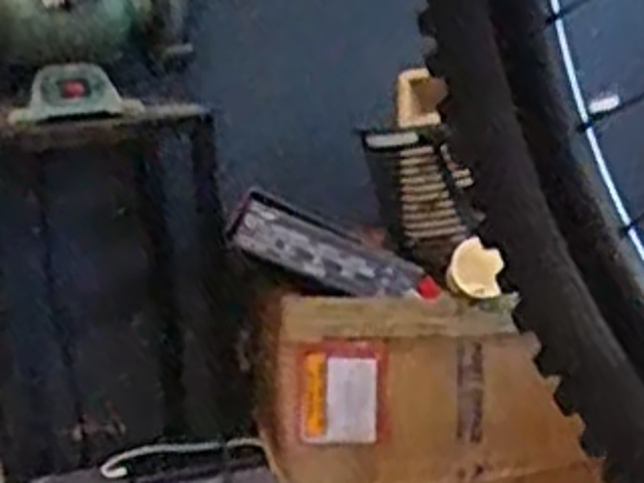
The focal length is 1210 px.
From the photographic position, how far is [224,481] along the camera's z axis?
1.439m

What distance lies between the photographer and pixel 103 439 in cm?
194.9

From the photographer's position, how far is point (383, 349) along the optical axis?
1442 millimetres

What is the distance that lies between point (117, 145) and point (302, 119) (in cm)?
24.3

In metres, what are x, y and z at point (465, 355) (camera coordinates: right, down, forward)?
(0.175, 0.138, 1.456)

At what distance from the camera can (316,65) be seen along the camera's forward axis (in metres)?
1.614

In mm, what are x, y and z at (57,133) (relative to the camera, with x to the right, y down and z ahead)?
(-322, -131, 1521)

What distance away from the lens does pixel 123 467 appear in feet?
4.849

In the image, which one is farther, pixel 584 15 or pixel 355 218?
pixel 355 218

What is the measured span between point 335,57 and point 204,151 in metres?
0.214

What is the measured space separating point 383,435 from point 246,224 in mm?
314

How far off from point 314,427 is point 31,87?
520 mm

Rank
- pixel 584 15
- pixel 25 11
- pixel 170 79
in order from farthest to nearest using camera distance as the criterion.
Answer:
1. pixel 170 79
2. pixel 25 11
3. pixel 584 15

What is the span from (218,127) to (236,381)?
1.682ft

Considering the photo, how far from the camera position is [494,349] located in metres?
1.456

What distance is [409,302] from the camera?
4.737ft

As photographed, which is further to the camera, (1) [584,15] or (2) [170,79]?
(2) [170,79]

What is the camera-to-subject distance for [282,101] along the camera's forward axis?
1.609 metres

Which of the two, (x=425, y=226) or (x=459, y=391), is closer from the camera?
(x=459, y=391)

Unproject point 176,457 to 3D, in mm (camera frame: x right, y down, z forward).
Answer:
(-181, 270, 1524)

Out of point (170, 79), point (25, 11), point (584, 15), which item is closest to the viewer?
point (584, 15)

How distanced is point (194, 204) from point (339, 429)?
40.4cm

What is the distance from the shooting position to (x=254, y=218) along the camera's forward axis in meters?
1.391
